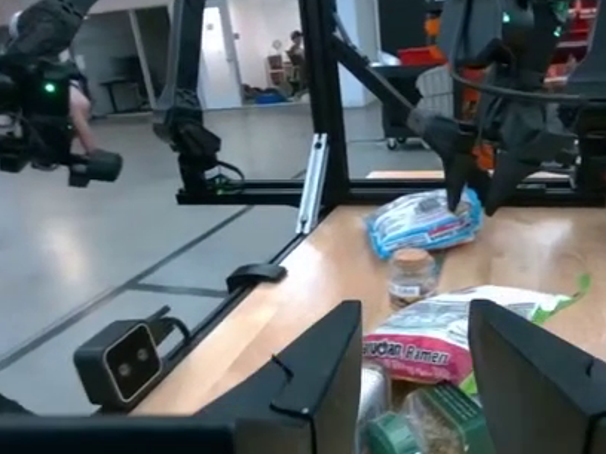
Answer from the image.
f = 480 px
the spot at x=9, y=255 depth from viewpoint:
323.3 cm.
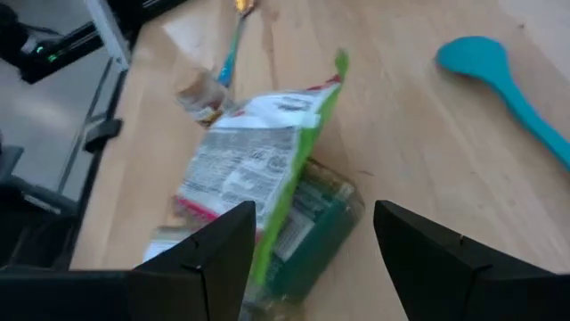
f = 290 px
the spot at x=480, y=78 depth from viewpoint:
18.6 cm.
